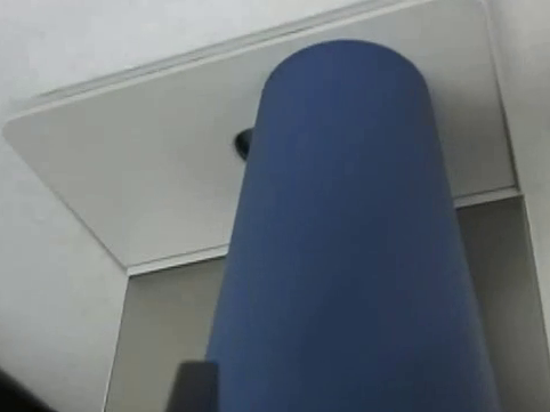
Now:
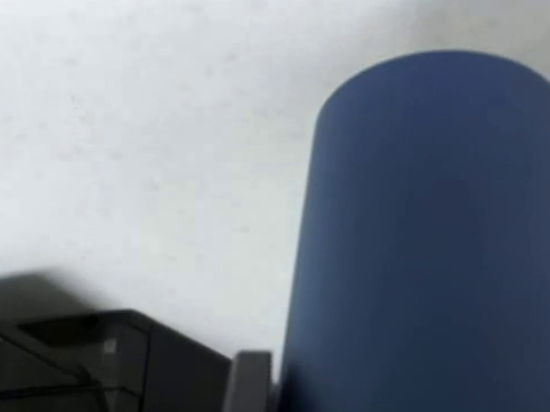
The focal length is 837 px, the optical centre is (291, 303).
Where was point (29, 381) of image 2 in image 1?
out of view
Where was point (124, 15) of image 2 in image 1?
out of view
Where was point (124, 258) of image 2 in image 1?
out of view
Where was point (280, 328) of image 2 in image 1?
out of view
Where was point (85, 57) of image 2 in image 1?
out of view
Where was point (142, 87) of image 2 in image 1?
out of view
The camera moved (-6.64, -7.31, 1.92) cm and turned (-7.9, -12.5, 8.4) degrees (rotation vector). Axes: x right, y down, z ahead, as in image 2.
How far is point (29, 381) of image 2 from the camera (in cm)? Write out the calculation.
In image 1: out of view, so can't triangulate
Depth by eye ≈ 38.2 cm
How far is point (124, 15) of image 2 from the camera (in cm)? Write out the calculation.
In image 1: out of view, so can't triangulate
Depth by eye ≈ 23.7 cm
